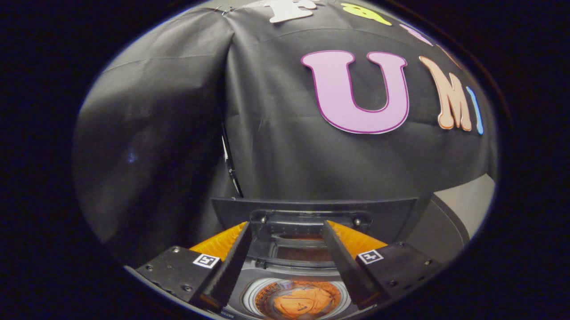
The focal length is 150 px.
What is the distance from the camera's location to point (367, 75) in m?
0.276

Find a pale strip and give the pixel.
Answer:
(474,197)

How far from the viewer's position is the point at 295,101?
0.377 metres

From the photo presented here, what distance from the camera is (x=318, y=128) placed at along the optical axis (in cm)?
38.7

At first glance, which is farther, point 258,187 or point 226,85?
point 258,187

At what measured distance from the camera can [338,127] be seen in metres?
0.369

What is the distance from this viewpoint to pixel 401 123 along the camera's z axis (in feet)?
0.973

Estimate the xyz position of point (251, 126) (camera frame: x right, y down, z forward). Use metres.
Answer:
(-0.101, -0.126, 0.380)

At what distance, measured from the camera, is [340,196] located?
425 mm

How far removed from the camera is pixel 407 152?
32.0 centimetres

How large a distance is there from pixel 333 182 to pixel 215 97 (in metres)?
0.436

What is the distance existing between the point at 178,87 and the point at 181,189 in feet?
0.865

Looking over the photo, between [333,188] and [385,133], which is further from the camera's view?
[333,188]

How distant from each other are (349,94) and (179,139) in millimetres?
434

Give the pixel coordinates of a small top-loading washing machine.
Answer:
[260, 269]

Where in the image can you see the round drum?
(254, 294)

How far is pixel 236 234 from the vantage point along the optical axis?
0.110 metres

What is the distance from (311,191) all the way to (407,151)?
13.14 inches

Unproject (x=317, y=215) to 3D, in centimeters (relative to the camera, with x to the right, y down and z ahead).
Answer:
(3.6, 7.0, 16.8)

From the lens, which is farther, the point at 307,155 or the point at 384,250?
the point at 307,155
